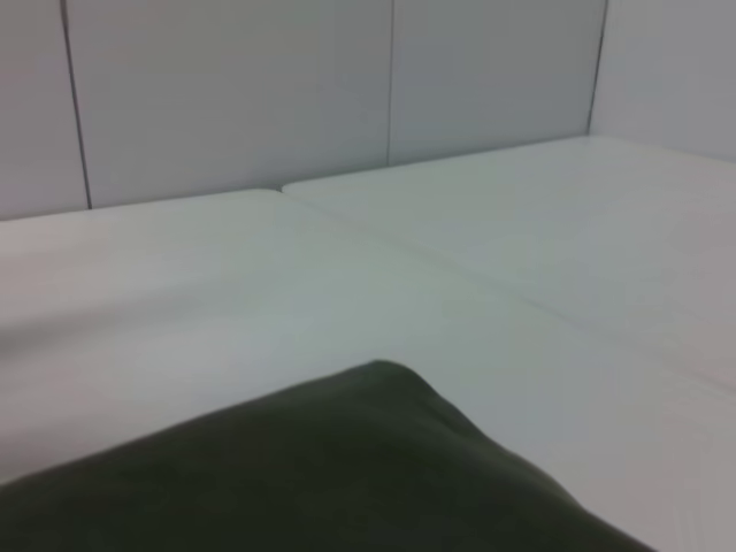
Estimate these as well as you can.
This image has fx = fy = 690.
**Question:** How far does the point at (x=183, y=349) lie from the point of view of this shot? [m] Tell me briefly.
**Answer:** About 0.45 metres from the camera.

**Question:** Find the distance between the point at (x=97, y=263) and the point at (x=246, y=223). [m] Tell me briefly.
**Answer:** Roughly 0.16 metres in a straight line.

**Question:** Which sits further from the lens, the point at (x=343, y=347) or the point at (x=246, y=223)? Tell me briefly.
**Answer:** I think the point at (x=246, y=223).

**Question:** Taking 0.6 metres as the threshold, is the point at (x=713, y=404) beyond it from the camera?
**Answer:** no

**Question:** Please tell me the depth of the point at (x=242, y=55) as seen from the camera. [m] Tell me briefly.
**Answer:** Maybe 0.79 metres.

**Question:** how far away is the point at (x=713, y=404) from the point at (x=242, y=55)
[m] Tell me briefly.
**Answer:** ~0.62 metres

